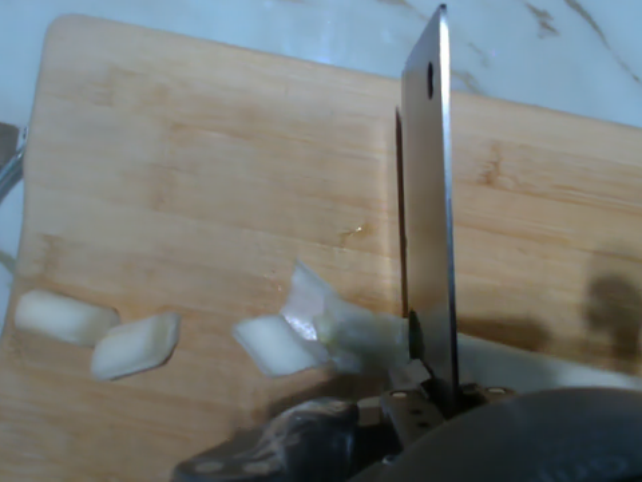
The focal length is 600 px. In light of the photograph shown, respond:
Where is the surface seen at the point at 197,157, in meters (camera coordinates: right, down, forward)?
(-0.055, -0.037, 0.269)

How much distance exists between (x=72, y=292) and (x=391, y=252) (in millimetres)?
143

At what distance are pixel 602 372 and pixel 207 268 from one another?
18.2 centimetres

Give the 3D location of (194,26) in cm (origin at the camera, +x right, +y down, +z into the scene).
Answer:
(-5.9, -10.1, 28.6)

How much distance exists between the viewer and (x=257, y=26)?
28.7cm

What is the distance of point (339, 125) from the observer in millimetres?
268

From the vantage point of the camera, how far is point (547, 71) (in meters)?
0.288

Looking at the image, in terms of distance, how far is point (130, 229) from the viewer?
0.889 feet

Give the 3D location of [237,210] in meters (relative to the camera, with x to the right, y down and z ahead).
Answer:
(-0.037, -0.013, 0.270)

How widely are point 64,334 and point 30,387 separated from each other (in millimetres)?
40

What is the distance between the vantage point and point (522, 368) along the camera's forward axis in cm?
26.8

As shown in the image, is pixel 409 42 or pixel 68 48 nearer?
pixel 68 48

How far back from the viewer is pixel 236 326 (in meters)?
0.269

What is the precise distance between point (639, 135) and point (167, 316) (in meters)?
0.223

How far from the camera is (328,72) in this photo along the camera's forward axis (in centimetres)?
26.7

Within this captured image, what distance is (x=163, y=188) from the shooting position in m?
0.270

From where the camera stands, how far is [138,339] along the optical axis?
256 millimetres

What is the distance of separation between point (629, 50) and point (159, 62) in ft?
0.713

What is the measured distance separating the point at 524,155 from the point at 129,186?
0.176 meters
